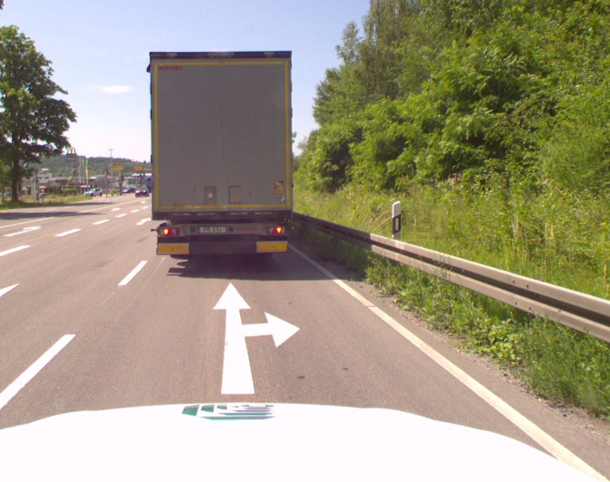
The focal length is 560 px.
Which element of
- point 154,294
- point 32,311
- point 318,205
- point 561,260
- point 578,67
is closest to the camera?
point 32,311

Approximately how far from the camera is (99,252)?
13.4 meters

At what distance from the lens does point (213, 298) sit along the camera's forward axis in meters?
7.95

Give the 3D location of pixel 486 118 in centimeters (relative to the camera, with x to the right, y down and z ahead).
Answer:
(475, -334, 1603)

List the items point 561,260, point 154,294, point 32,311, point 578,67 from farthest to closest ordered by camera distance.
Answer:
point 578,67, point 561,260, point 154,294, point 32,311

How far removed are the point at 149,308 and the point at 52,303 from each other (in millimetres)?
1418

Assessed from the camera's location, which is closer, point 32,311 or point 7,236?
point 32,311

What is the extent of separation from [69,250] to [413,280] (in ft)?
30.4

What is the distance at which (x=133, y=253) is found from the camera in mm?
13268

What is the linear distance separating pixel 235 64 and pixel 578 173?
7.16 meters

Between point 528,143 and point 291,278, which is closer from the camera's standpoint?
point 291,278

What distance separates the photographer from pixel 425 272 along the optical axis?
818 cm

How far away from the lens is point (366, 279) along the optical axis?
964cm

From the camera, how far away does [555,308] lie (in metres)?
4.89

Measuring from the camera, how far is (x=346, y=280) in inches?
379

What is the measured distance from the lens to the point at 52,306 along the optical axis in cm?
715

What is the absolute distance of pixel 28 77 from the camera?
50.2 m

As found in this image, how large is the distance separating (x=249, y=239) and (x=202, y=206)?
1.27m

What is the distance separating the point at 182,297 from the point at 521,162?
1047cm

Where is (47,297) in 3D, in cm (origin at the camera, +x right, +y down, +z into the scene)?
(-378, 82, 780)

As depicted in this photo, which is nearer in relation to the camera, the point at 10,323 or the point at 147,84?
the point at 10,323

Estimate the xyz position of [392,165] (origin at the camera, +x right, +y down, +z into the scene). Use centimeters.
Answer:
(313, -287, 2202)

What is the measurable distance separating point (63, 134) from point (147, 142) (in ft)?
172
